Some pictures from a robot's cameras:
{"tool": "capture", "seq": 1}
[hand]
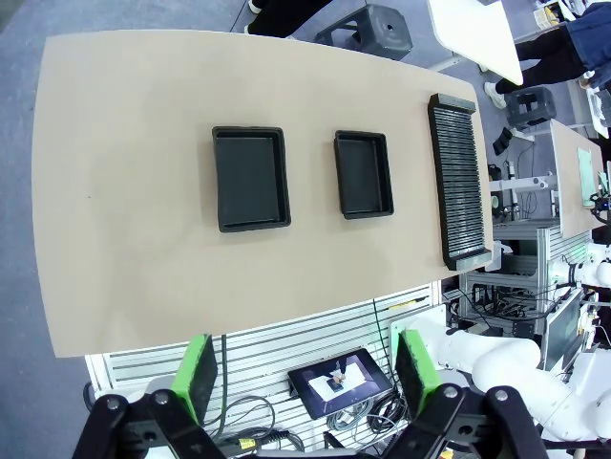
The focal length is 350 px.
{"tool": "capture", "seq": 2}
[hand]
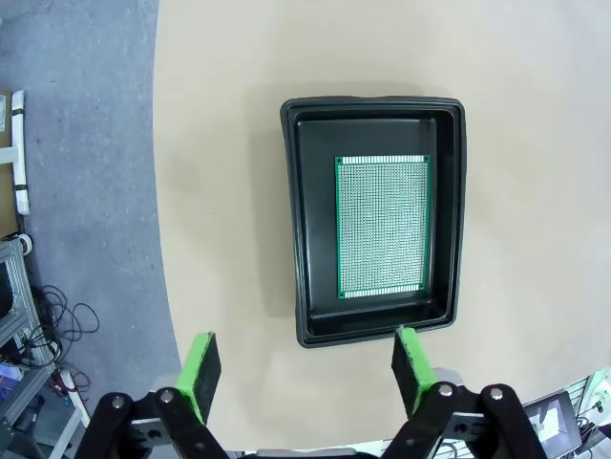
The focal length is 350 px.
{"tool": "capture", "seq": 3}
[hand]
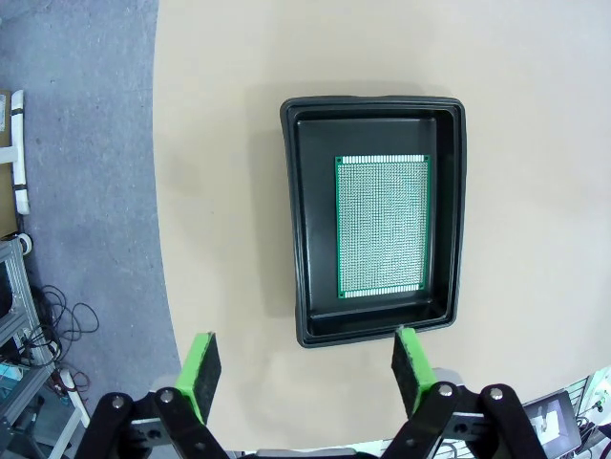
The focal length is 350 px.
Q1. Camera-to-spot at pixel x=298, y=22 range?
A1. about 231 mm

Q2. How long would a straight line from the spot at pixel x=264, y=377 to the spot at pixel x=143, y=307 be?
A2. about 1067 mm

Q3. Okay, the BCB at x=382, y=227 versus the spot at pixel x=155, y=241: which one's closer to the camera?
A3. the BCB at x=382, y=227

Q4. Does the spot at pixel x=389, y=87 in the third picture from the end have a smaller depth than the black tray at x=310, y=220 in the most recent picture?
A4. no

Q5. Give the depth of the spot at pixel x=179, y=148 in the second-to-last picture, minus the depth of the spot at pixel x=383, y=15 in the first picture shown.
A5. -1178 mm

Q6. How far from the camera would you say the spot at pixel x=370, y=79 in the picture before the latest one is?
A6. about 249 mm

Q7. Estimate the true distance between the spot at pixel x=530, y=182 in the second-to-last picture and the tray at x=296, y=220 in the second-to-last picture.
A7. about 235 mm

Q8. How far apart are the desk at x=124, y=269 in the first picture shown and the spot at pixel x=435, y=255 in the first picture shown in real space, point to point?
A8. about 746 mm

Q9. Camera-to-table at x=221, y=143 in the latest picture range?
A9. about 251 mm

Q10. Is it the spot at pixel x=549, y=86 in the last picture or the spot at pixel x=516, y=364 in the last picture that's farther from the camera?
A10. the spot at pixel x=516, y=364 in the last picture

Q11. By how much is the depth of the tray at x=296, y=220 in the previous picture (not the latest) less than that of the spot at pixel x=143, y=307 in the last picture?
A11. 959 mm

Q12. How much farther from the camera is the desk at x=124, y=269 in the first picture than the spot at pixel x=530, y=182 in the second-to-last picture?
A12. 251 mm

